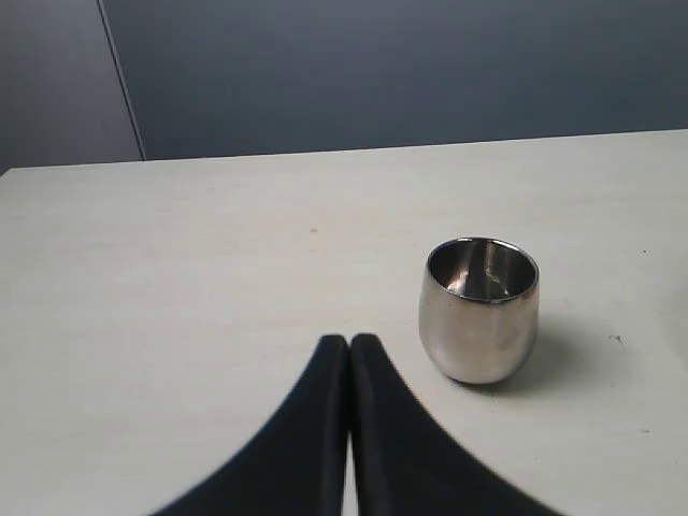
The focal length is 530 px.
Operator: Camera-to-cup seen at (479, 312) range, in cm? Round it.
Robot: 32 cm
Operator: Depth to the spot at pixel (553, 254), please. (in cm) Round it.
Robot: 49 cm
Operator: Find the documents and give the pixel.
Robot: Not in view
Operator: i need the depth for the spot at pixel (498, 338)
(in cm) Round it.
Robot: 33 cm
